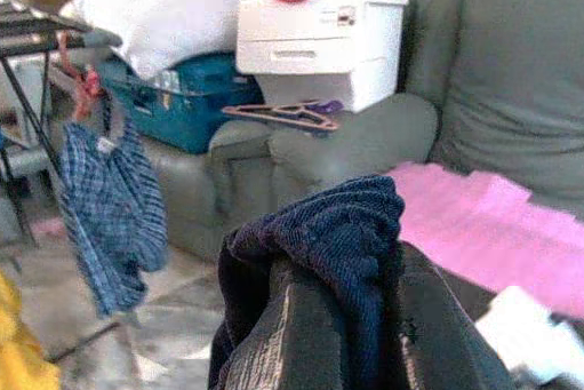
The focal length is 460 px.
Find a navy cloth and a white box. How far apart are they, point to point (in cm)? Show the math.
Navy cloth: at (338, 233), depth ≈ 7.8 cm
White box: at (330, 45), depth ≈ 110.8 cm
Gap across the image ≈ 44.7 cm
Depth gap = 110.8 - 7.8 = 103.0 cm
Total distance = √(gap across the image² + depth gap²) = √(44.7² + 103.0²) = 112.3 cm
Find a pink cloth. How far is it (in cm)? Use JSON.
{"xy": [476, 224], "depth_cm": 97.1}
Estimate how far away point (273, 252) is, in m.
0.088
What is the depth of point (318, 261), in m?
0.072
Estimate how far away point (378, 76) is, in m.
1.243
